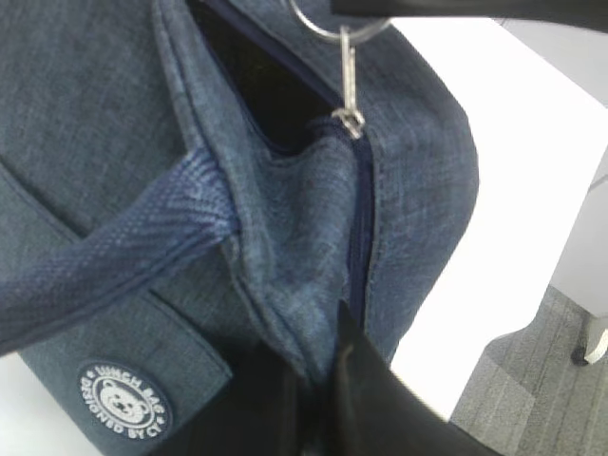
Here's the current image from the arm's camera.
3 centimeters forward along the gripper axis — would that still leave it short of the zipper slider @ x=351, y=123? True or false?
False
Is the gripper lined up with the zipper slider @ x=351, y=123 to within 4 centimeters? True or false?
False
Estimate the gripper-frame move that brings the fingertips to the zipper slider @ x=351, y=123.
0.9 centimeters right, 5.5 centimeters up, 1.7 centimeters forward
